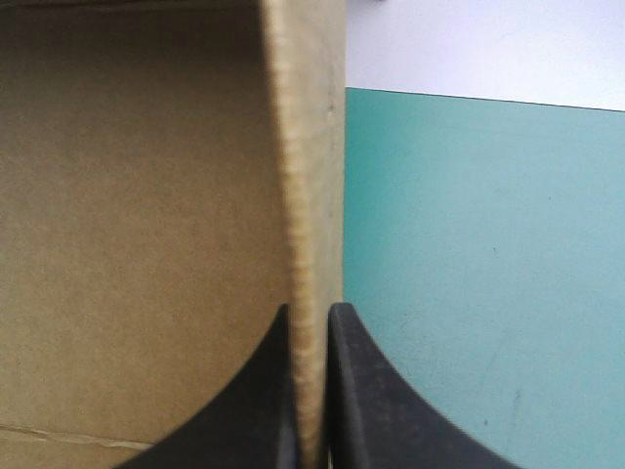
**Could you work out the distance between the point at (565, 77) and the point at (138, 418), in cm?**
Best guess: 60.7 cm.

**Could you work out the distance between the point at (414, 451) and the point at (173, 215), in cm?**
Best guess: 15.2 cm.

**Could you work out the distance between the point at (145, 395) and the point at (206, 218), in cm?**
Best guess: 8.2 cm.

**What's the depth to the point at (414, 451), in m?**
I'd estimate 0.063 m.

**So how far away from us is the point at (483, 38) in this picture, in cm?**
Roughly 63.9 cm.

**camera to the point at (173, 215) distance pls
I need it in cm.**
19.5 cm.

